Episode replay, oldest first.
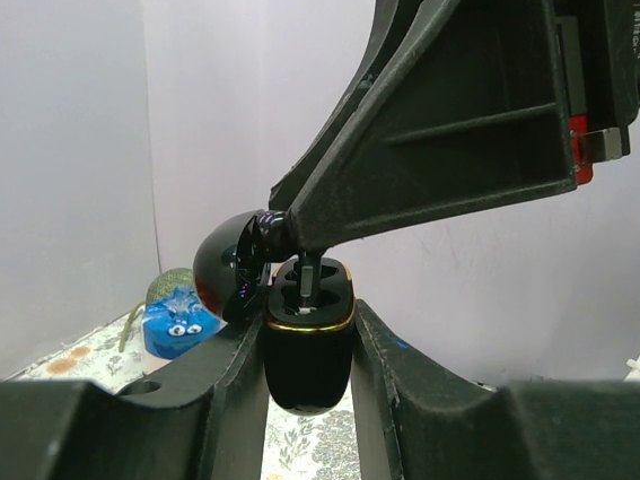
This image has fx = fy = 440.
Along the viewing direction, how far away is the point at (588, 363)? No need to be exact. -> The depth is 27 inches.
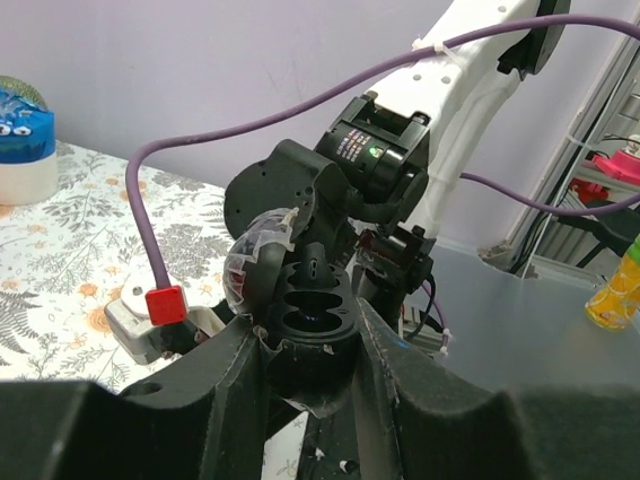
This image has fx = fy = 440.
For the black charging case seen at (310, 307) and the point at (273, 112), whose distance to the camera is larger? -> My answer is the point at (273, 112).
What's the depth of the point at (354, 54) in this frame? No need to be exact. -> Its depth is about 28 inches.
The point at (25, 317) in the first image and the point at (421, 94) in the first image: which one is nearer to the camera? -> The point at (421, 94) in the first image sits closer.
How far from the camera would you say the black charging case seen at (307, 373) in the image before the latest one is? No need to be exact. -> Its depth is about 4 inches.
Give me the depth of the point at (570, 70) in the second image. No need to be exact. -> I'd estimate 27 inches.
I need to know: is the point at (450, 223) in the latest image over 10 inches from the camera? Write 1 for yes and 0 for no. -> 1
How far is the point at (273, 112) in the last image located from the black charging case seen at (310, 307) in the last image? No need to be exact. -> It comes to 27 inches.
